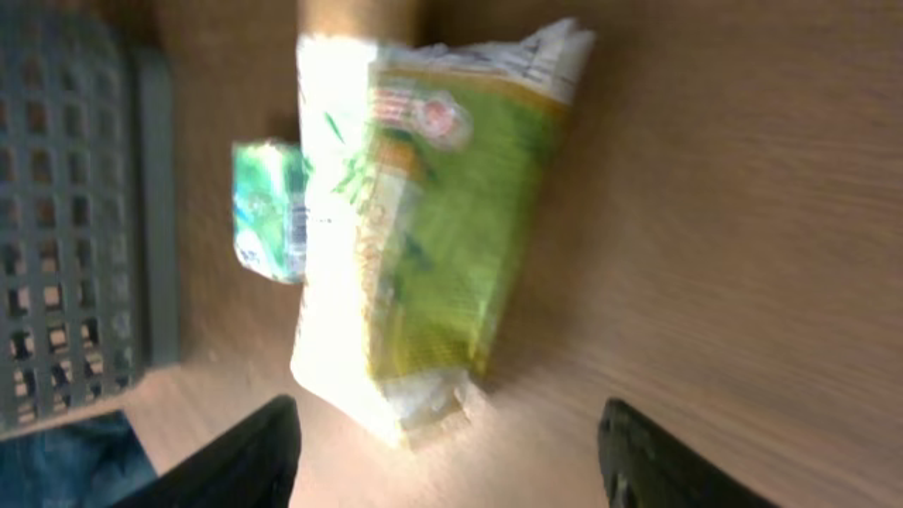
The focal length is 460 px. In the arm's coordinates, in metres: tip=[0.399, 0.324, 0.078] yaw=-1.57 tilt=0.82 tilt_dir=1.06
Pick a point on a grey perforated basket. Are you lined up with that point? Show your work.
Grey perforated basket: at (74, 329)
Spot straight below the gripper: (614, 345)
Offset right in the image ≈ -0.443 m
Offset up in the image ≈ -0.054 m, ignoring height (the point only appears above the landing spot because of the viewpoint)
Image right, in the arm's axes = (cos(yaw), sin(yaw)) = (cos(-1.57), sin(-1.57)) = (0.001, -1.000)
Image up, in the arm's axes = (-sin(yaw), cos(yaw)) = (1.000, 0.001)
Move = offset right · image right + offset up · image up = -0.443 · (0.001, -1.000) + (-0.054) · (1.000, 0.001) = (-0.054, 0.443) m
Target = tip + move = (0.399, 0.324) + (-0.054, 0.443) = (0.345, 0.767) m
Distance to move = √((-0.054)² + 0.443²) = 0.446 m
Lined up (within 0.02 m)? 0.446 ≥ 0.02, so no
